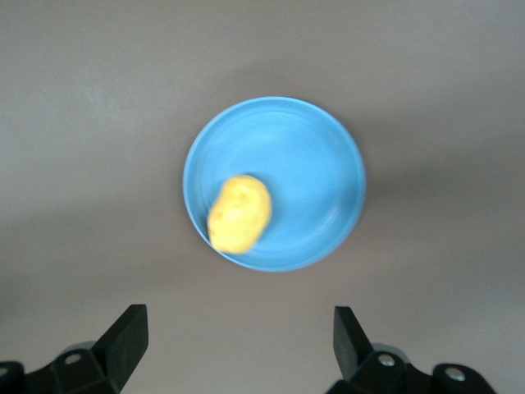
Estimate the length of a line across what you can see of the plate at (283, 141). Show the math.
Real size: about 20.0 cm
Opposite edges: (274, 97), (274, 271)
Apparent size = 271 - 97 = 174 px
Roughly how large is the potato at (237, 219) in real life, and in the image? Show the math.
Real size: about 8.9 cm
Opposite edges: (222, 251), (257, 179)
Apparent size = sqrt((257 - 222)^2 + (251 - 179)^2) = 80 px
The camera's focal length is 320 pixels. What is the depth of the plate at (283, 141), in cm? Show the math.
Depth = focal length * real size / apparent size = 320 * 20.0 / 174 = 36.8 cm
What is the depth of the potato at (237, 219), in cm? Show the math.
Depth = focal length * real size / apparent size = 320 * 8.9 / 80 = 35.6 cm
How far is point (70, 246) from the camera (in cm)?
39.3
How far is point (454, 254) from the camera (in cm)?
39.6
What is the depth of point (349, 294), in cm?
41.1
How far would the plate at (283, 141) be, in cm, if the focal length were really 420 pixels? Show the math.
Depth = focal length * real size / apparent size = 420 * 20.0 / 174 = 48.3 cm
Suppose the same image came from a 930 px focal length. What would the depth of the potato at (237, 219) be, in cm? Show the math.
Depth = focal length * real size / apparent size = 930 * 8.9 / 80 = 103.5 cm
